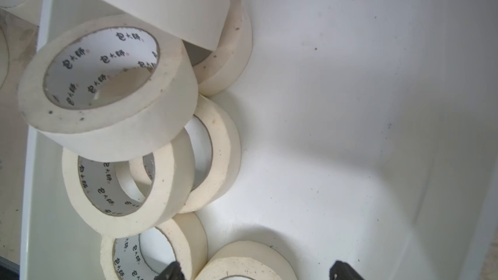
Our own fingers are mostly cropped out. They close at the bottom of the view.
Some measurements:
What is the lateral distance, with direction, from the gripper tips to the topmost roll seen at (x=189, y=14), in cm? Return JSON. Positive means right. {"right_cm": -4.6}
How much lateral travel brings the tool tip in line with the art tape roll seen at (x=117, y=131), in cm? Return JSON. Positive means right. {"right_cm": -9.1}
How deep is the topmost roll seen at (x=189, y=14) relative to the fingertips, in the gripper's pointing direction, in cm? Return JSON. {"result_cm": 8.8}
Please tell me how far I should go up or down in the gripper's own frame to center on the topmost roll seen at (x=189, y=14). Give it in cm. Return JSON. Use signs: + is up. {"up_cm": 11.1}
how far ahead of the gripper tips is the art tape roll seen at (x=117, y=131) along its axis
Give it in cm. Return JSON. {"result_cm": 5.6}
